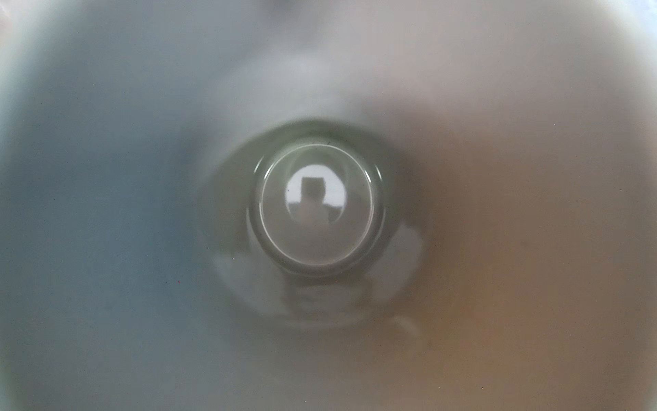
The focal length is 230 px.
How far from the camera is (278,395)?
0.062 m

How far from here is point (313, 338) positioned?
0.081m

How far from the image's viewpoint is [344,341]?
77 mm

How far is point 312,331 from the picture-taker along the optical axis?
0.081 m

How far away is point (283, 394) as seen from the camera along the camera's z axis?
0.202ft
